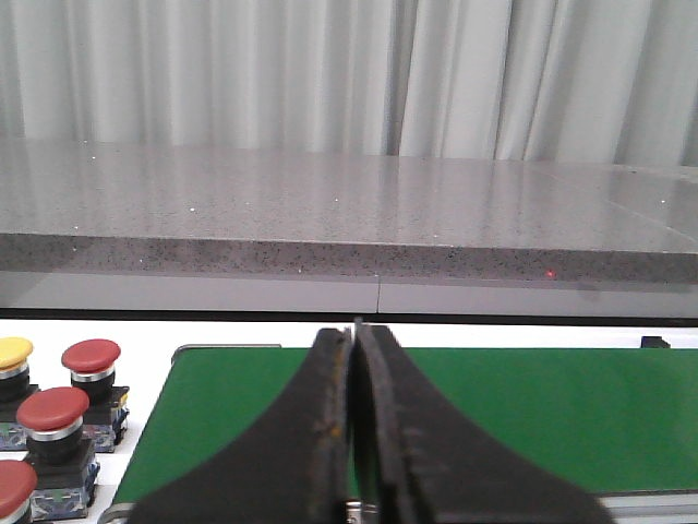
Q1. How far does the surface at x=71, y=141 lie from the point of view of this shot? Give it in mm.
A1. 1147

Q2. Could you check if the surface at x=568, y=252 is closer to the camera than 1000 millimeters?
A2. yes

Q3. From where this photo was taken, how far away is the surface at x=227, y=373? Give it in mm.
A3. 372

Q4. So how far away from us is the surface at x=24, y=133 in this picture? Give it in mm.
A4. 1136

